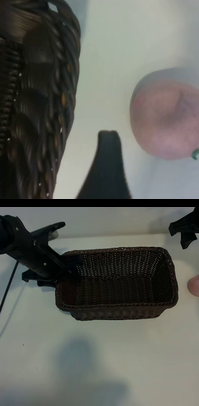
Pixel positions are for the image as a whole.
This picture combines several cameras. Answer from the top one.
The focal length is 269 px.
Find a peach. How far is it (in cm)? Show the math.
Pixel: (173, 113)
Edges: (150, 153), (190, 86)
Apparent size = √((190 − 150)² + (153 − 86)²) = 78 px
Physical size ≈ 6.8 cm
Depth = focal length × physical size ÷ apparent size = 269 × 6.8 ÷ 78 = 23.5 cm
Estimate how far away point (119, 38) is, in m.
0.248
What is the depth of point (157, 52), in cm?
24.9
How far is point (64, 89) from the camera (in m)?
0.156
